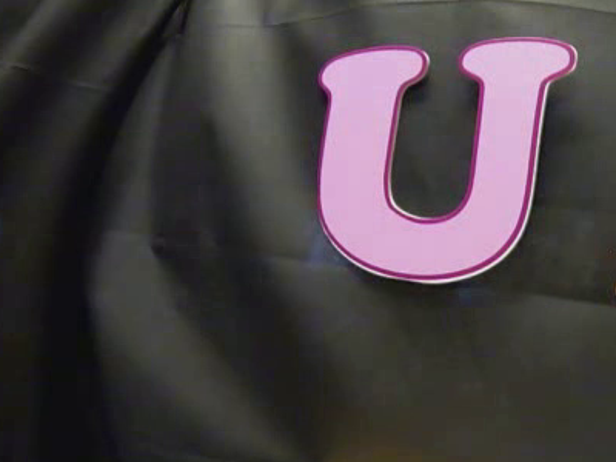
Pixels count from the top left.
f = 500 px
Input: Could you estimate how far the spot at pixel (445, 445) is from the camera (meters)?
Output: 0.48 meters
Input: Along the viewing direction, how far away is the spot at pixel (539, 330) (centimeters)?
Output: 42 centimeters
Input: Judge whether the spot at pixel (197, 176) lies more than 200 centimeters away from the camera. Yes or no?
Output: no
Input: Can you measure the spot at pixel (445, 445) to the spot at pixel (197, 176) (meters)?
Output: 0.52 meters
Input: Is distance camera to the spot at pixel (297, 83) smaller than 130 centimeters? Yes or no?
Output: yes
